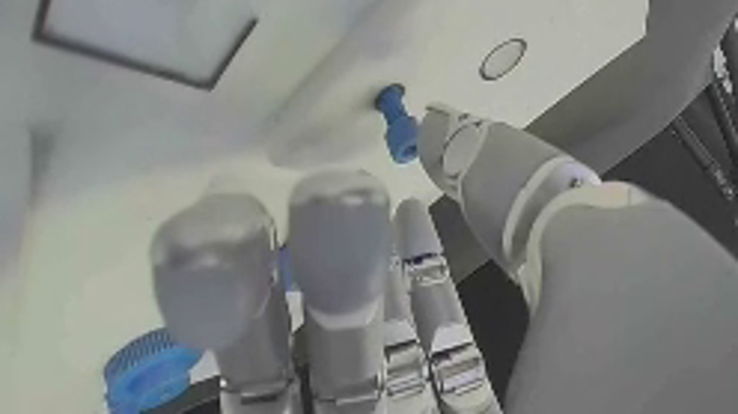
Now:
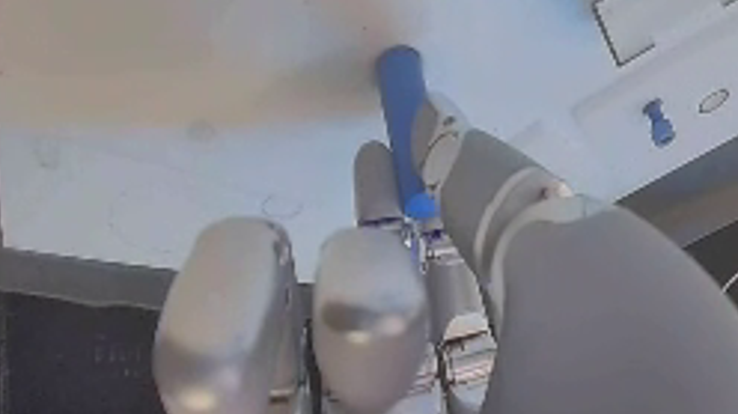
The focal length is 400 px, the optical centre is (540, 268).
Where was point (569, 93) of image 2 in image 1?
[233, 136]
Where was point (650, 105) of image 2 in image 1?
[384, 102]
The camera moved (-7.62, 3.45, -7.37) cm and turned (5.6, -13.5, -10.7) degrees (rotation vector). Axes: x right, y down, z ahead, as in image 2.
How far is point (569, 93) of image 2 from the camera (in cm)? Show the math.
Same point in image 1: (233, 136)
Lens distortion: too large to triangulate
Depth by eye ≈ 19.5 cm
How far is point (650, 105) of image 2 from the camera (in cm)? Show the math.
Same point in image 1: (384, 102)
Lens distortion: too large to triangulate
Depth by eye ≈ 21.5 cm
